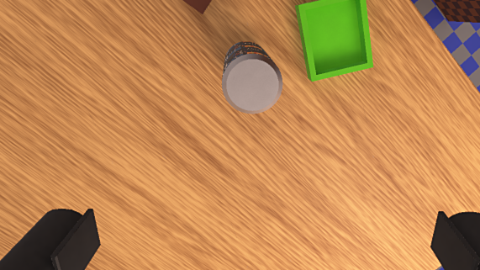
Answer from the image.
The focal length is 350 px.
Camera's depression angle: 70°
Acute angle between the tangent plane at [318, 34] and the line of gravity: 90°
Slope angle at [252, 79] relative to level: 0°
